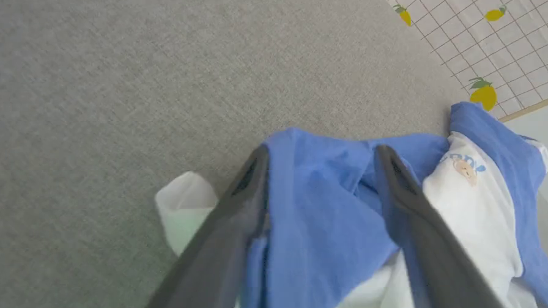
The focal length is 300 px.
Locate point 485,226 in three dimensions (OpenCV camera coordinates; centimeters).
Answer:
(15.6, 5.5, 20.9)

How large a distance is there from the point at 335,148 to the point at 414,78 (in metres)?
0.190

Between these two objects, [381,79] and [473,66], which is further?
[473,66]

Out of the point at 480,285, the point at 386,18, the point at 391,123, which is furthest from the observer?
the point at 386,18

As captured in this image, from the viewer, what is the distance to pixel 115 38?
16.2 centimetres

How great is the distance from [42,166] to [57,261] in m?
0.039

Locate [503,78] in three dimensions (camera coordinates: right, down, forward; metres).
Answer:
(0.641, -0.211, 0.760)

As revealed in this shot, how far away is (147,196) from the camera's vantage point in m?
0.147

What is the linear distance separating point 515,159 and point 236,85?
0.844ft

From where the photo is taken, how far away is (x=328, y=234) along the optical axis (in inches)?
5.92

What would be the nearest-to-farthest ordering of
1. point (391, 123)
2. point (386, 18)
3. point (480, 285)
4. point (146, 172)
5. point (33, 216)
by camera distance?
point (480, 285) → point (33, 216) → point (146, 172) → point (391, 123) → point (386, 18)

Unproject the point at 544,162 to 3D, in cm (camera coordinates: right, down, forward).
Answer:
(28.0, 1.0, 27.8)

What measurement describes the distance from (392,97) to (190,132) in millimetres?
186

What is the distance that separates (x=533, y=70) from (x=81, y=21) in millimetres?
972

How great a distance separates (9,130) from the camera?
13.1cm

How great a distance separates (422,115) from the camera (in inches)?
11.08

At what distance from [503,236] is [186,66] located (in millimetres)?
255

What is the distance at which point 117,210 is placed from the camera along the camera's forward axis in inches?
5.51

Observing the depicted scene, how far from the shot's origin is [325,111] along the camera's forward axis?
0.701 feet

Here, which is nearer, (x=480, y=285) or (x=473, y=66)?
(x=480, y=285)

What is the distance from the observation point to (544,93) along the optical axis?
0.725 m

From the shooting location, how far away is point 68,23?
6.05 inches

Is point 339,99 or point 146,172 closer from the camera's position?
point 146,172
